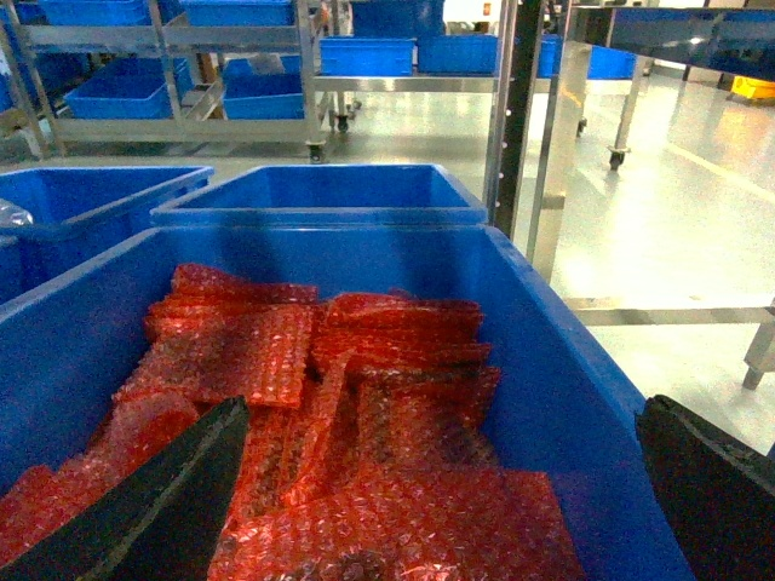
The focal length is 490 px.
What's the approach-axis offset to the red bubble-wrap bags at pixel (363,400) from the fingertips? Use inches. 8.2 inches
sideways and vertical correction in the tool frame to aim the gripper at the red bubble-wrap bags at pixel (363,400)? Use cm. 3.7 centimeters to the left, 18.1 centimeters down
